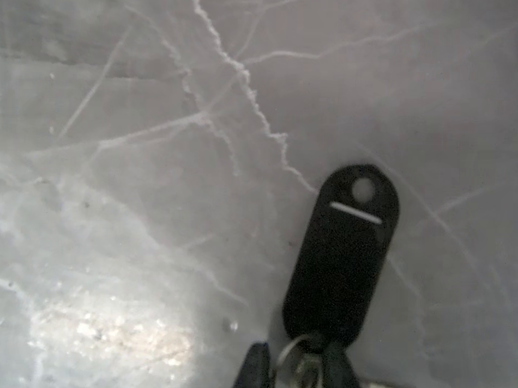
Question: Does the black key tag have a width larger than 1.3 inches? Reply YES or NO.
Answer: NO

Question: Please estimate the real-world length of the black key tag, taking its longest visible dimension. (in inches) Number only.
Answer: 1.8

